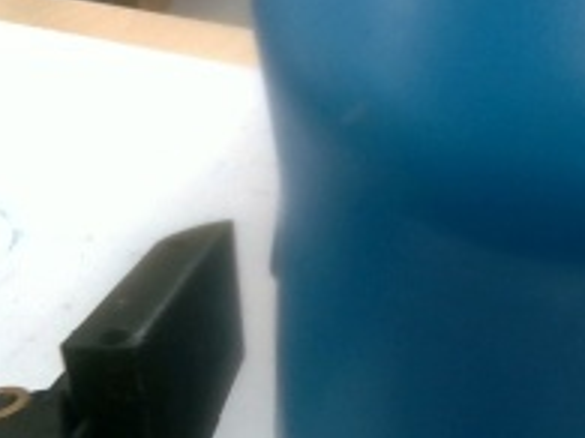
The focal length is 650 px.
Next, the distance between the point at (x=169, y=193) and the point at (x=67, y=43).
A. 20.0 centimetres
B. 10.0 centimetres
A. 20.0 centimetres
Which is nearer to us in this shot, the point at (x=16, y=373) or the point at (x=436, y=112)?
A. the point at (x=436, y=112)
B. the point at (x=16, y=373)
A. the point at (x=436, y=112)
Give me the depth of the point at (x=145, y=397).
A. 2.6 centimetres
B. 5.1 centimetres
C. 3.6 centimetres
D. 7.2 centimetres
D. 7.2 centimetres
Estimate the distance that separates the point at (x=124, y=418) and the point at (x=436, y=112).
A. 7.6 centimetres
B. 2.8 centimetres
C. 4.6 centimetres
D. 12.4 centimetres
C. 4.6 centimetres
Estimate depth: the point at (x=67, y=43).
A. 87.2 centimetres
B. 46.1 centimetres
B. 46.1 centimetres
